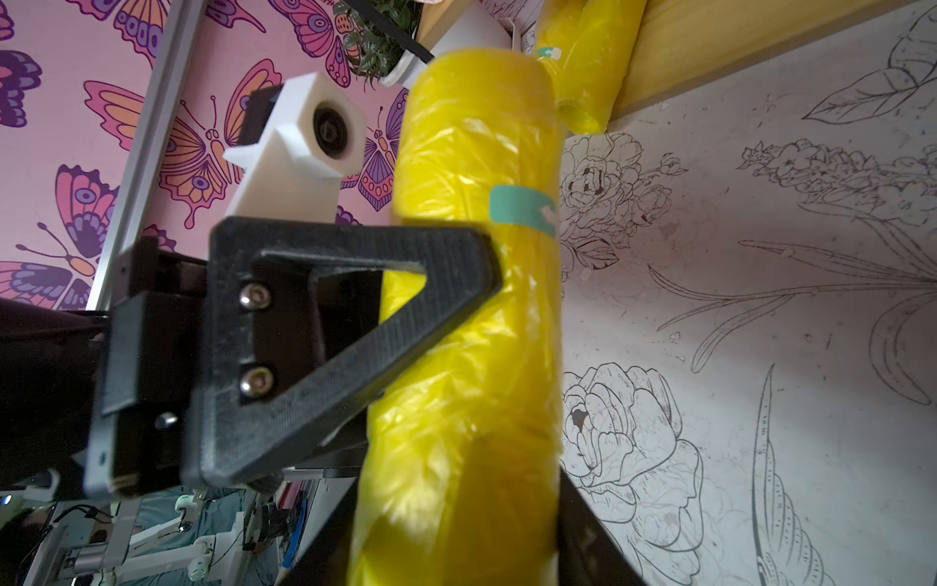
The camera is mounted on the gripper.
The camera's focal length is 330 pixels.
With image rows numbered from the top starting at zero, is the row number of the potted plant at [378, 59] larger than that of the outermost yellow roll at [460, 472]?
no
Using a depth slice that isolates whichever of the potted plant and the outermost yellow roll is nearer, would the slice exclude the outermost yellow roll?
no
